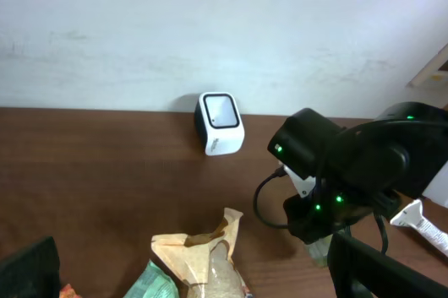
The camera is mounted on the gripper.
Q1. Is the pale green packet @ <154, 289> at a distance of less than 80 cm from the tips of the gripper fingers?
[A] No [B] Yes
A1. B

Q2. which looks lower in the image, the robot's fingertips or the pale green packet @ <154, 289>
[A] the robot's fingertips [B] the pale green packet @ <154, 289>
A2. B

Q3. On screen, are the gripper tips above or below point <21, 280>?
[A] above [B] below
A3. A

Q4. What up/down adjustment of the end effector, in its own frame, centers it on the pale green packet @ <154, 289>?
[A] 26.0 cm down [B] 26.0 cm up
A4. A

